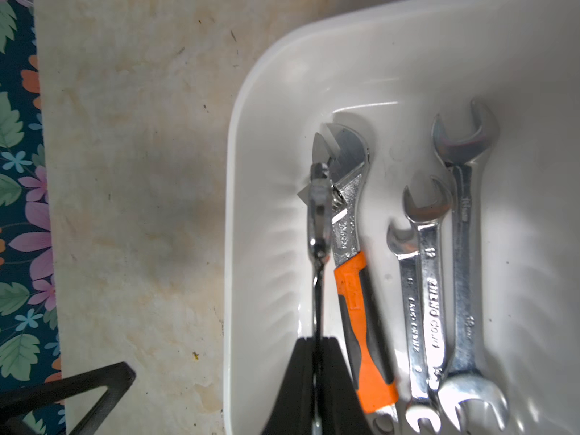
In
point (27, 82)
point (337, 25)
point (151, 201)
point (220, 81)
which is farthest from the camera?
point (27, 82)

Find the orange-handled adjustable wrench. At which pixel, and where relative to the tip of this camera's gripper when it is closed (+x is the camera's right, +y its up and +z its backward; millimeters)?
(361,301), offset (41, -1, -61)

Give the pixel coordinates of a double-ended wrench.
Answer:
(316, 234)

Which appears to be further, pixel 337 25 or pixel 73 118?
pixel 73 118

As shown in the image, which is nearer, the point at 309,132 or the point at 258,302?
the point at 258,302

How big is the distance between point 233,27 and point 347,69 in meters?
0.132

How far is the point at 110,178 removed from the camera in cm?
30.0

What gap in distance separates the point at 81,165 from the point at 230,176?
1.039 ft

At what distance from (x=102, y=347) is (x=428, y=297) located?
40.2cm

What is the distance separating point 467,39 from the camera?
0.092 m

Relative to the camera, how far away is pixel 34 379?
430mm

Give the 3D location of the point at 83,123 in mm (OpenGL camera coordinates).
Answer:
(-256, 109, -318)

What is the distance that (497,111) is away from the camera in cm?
12.2

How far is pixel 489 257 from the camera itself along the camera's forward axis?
0.423 feet

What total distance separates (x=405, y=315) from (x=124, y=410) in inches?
14.85

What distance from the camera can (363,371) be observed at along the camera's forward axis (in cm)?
15.8

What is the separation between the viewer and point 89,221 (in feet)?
1.080

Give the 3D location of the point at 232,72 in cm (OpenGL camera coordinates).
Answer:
(-4.7, 11.3, -20.6)

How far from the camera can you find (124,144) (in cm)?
28.2
